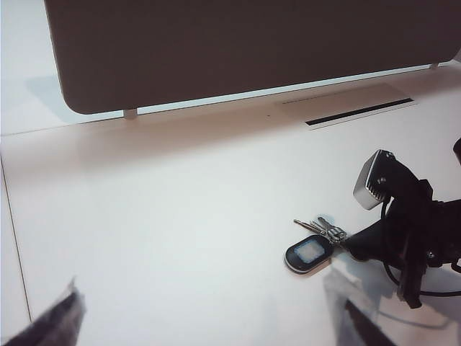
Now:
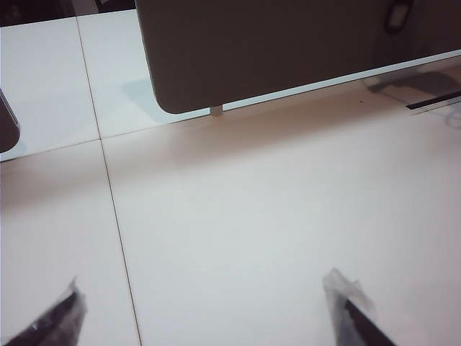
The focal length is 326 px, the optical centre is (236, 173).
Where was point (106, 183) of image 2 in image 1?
[1, 184]
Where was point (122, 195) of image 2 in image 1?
[19, 197]
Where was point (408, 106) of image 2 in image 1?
[306, 122]
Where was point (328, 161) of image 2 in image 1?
[236, 168]
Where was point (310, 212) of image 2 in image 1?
[217, 213]
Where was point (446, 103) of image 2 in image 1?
[337, 121]
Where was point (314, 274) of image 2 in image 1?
[217, 270]
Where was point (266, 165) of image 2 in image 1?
[178, 169]
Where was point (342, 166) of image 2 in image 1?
[248, 173]
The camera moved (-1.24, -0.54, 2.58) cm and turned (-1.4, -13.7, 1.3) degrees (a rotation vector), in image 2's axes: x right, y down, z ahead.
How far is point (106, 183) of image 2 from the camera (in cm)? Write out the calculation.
Match in image 1: (1, 184)
Lens distortion: small
With the camera's turn undone = (1, 184) rotated by (1.4, 13.7, -1.3) degrees = (104, 179)
Shift in y = 179 - 183 = -4 px, too small to triangulate
Depth by eye ≈ 45.8 cm
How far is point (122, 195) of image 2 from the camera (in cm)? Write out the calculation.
Match in image 1: (19, 197)
Lens distortion: small
With the camera's turn undone = (19, 197) rotated by (1.4, 13.7, -1.3) degrees = (118, 190)
Shift in y = 190 - 195 = -5 px, too small to triangulate
Depth by eye ≈ 44.0 cm
